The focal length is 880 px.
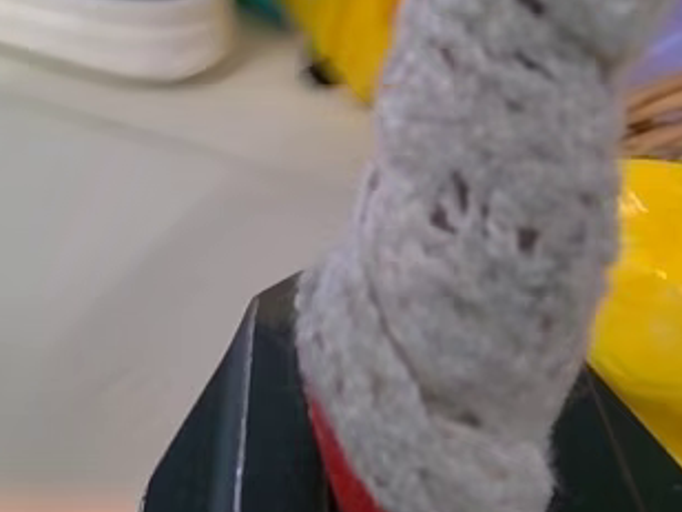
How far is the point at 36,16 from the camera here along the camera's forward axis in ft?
1.192

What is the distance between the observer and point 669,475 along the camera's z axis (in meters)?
0.067

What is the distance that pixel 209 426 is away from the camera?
0.221 feet

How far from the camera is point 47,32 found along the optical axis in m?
0.366

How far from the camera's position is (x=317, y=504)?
59 millimetres

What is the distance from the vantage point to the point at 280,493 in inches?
2.37

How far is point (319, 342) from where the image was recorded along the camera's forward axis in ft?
0.202

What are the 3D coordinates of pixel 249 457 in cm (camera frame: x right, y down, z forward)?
(-0.7, 1.5, 6.3)

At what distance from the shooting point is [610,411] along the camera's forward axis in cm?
7.3

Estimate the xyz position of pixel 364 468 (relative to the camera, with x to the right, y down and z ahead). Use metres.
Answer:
(0.002, 0.014, 0.058)

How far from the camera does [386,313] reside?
58 millimetres

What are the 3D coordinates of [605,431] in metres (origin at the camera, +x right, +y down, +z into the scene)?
(0.021, 0.014, 0.070)
